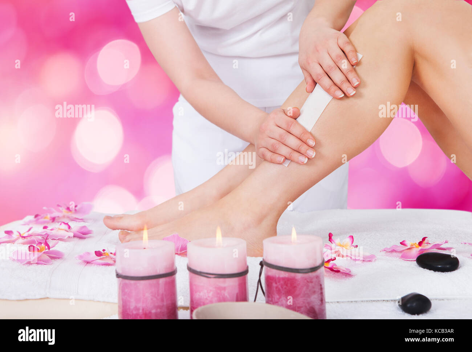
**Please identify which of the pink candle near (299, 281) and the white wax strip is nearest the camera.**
The pink candle.

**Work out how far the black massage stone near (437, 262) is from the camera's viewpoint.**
Around 93.9 centimetres.

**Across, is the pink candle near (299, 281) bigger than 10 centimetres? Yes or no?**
No.

